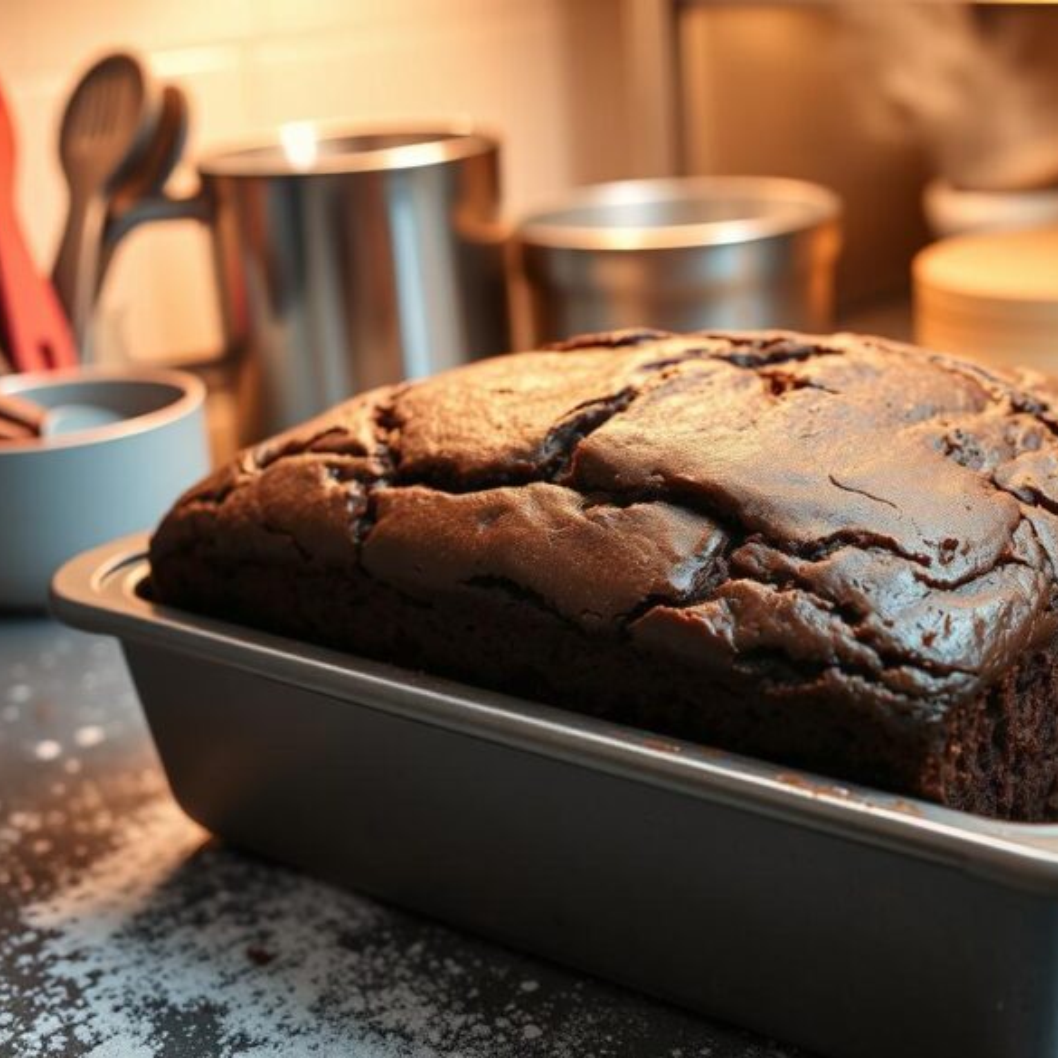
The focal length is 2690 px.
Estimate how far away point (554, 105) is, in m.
1.157
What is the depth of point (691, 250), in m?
0.919
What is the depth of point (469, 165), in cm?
94.9
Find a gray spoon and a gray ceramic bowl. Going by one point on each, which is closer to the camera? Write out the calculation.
Gray spoon: pixel (94, 174), depth ~ 95.3 cm
Gray ceramic bowl: pixel (60, 480), depth ~ 84.6 cm
Comparison: 84.6 < 95.3
Closer to the camera: gray ceramic bowl
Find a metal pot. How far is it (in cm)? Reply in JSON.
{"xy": [353, 259], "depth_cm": 94.3}
